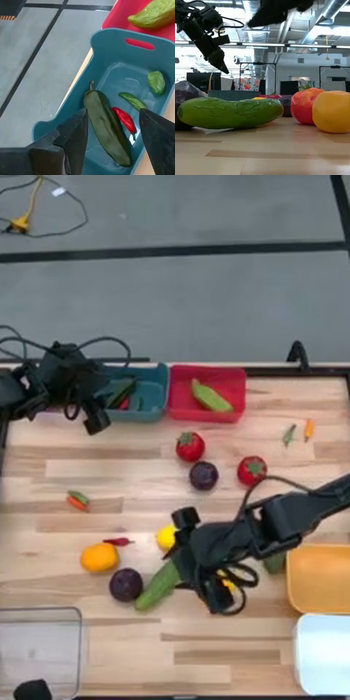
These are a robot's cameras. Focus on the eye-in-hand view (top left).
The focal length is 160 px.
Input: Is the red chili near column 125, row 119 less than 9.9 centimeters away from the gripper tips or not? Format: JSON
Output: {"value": false}
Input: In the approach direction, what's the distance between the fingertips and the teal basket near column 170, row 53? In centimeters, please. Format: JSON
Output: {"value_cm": 11.4}
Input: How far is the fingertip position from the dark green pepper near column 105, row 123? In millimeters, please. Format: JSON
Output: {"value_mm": 127}
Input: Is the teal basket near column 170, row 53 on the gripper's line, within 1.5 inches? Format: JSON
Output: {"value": false}
